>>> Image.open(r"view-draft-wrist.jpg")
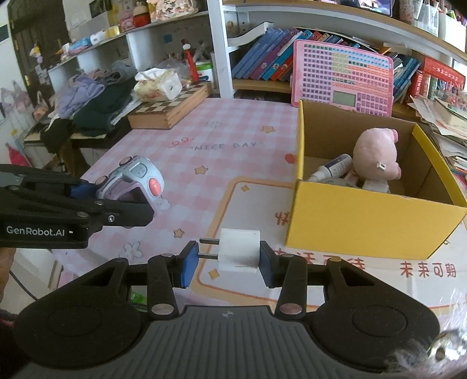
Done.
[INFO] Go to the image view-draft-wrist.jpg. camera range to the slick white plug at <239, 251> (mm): 130
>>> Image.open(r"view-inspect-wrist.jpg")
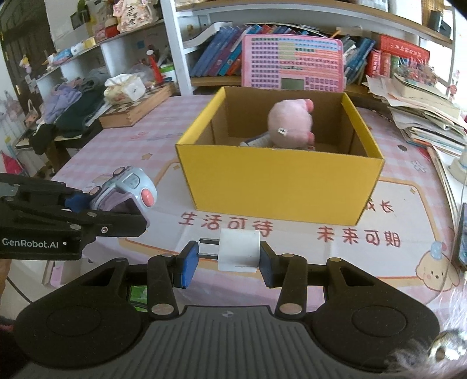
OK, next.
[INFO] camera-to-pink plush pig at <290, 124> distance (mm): 299
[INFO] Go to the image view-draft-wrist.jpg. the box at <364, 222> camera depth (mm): 202
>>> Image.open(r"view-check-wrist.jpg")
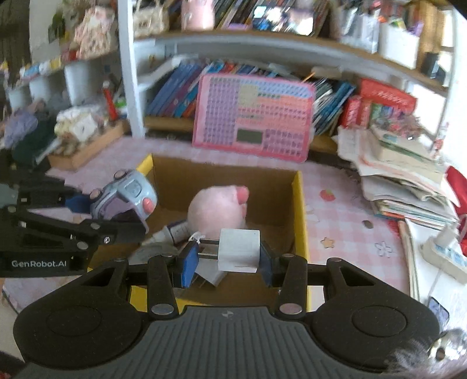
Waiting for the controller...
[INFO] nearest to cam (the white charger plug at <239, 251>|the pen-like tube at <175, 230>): white charger plug
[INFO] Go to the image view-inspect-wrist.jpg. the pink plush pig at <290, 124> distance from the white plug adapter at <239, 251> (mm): 233
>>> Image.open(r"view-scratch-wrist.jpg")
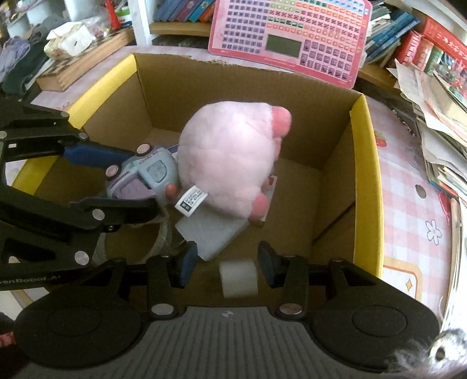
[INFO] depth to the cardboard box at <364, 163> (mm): 126
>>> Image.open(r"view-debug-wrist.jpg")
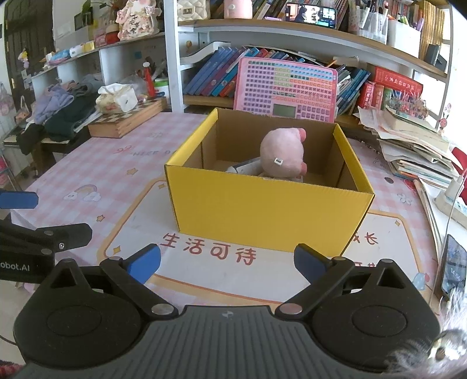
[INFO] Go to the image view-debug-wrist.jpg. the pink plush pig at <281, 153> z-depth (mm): 309
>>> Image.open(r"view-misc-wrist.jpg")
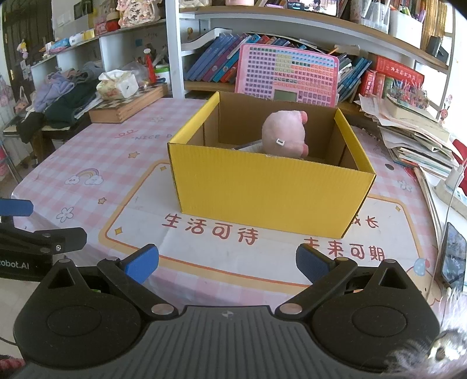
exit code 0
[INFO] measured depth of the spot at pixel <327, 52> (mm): 568
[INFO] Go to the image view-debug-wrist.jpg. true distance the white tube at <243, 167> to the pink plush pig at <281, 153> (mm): 96
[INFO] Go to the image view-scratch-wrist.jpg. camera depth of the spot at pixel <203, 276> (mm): 195
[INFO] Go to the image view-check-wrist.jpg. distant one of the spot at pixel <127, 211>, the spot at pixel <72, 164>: spot at pixel <72, 164>
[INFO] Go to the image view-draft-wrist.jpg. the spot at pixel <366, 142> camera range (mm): 263
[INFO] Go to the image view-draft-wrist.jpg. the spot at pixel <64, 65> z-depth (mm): 941
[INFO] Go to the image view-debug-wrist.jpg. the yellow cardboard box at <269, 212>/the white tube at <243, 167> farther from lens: white tube
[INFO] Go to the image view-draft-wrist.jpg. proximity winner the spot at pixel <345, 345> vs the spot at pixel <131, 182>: spot at pixel <345, 345>
